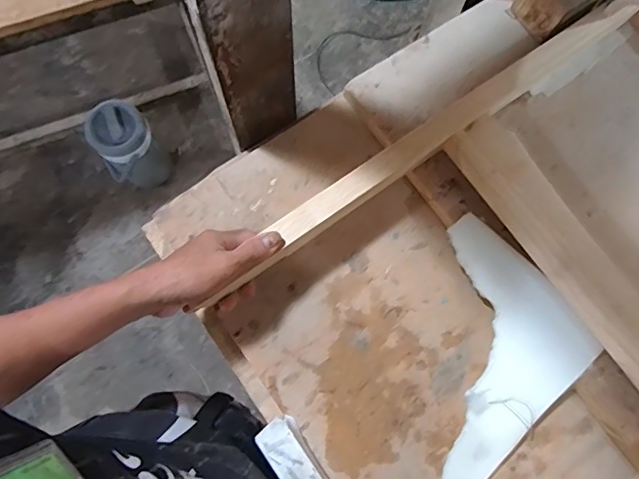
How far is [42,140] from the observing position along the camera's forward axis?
1520mm

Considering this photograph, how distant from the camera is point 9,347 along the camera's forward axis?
1.383 ft

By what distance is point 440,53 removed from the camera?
67.2 centimetres

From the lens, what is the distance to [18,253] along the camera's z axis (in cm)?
151.2

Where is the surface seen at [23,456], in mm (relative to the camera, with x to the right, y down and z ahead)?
(-154, 113, 260)

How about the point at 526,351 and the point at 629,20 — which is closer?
the point at 526,351

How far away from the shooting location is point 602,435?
57.5 cm

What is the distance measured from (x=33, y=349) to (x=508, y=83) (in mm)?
584

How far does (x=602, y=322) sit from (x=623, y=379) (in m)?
0.096

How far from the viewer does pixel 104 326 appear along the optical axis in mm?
466

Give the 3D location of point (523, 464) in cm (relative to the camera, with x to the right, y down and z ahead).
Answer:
(24.7, 27.1, 57.2)

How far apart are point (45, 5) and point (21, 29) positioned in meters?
0.058

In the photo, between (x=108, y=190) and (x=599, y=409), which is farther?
(x=108, y=190)

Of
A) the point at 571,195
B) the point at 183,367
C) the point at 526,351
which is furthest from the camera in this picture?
the point at 183,367

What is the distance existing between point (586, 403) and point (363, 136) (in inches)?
17.33

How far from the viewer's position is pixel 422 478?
0.567 meters

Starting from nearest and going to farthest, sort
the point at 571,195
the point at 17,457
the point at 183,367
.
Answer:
the point at 17,457 → the point at 571,195 → the point at 183,367

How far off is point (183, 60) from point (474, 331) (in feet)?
4.851

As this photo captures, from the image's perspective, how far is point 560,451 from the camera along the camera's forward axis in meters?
0.575

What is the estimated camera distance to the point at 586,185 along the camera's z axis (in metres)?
0.630

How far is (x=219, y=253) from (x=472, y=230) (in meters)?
0.310

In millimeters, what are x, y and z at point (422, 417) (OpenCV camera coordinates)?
(127, 215, 583)

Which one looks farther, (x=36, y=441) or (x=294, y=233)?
(x=294, y=233)
